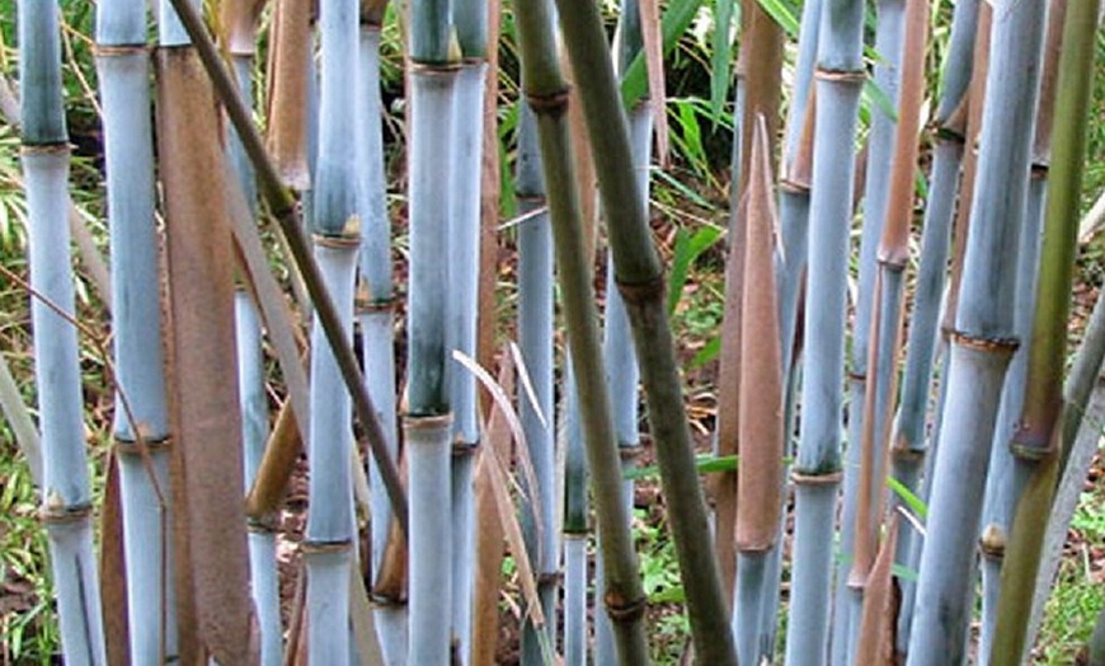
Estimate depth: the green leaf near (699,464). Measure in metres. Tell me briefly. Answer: The green leaf near (699,464) has a depth from the camera of 1.8 metres.
